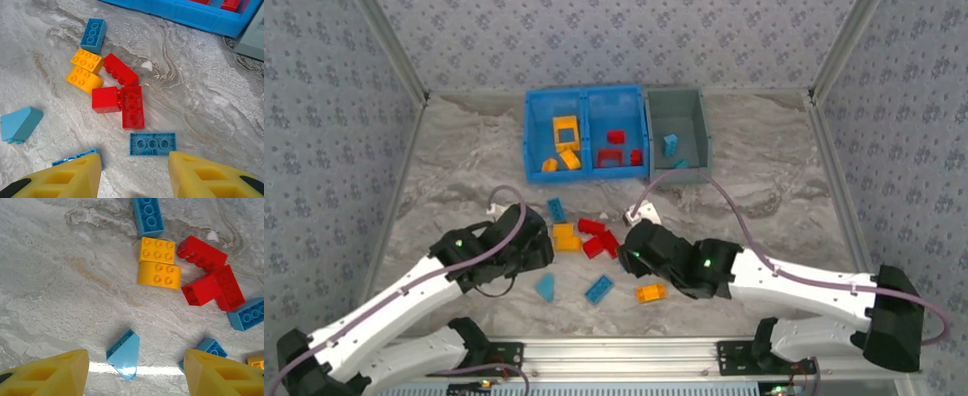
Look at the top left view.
- Between point (18, 31) and the upside-down blue brick at (152, 144), what's the distance, in millimetres? Just the number.
= 359
- How far is it from point (146, 68) over to point (181, 19), in millimetres? Just the number.
= 103
- Give me the depth of the upside-down blue brick at (152, 144). (Unit: millimetres) Just the number.
= 223
- Say which is more distant from the camera: point (146, 68) or point (85, 11).
= point (85, 11)
- I need the actual distance from point (225, 159) to point (85, 11), not the on-screen one. (Unit: millimetres) Just the number.
= 377
- Range to point (13, 98), in millimetres? Just the number.
= 285
- How big is the depth gap between point (181, 19) and point (225, 159), in millimetres? Just the number.
= 53
